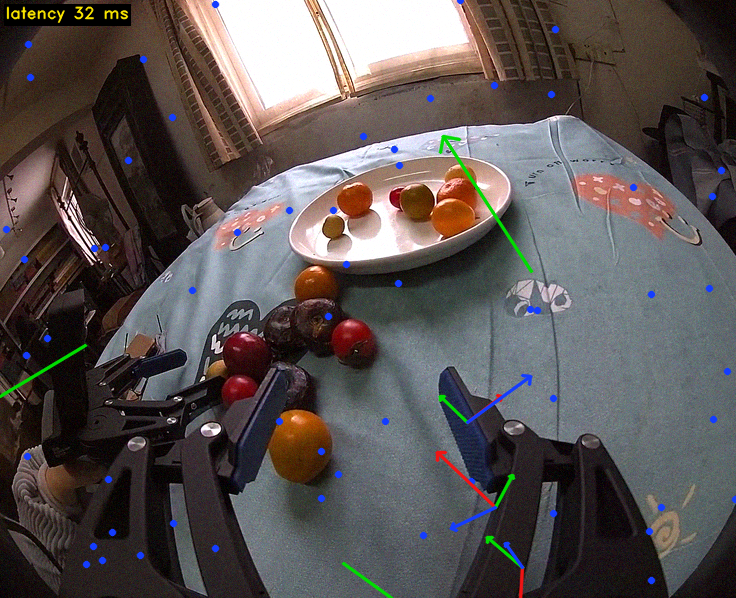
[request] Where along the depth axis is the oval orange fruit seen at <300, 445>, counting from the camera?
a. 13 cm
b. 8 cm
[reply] a. 13 cm
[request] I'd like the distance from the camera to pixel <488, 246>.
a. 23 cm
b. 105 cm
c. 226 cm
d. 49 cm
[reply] a. 23 cm
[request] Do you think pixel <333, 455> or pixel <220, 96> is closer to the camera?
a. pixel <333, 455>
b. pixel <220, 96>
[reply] a. pixel <333, 455>
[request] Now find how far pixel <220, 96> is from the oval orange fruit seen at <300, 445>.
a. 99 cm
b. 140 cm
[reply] b. 140 cm
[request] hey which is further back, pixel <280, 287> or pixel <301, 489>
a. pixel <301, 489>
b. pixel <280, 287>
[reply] b. pixel <280, 287>
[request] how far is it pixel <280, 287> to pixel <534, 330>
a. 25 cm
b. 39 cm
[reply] a. 25 cm
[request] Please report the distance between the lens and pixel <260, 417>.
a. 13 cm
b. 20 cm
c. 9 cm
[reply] c. 9 cm
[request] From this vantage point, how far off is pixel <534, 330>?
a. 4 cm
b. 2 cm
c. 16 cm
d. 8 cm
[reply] c. 16 cm
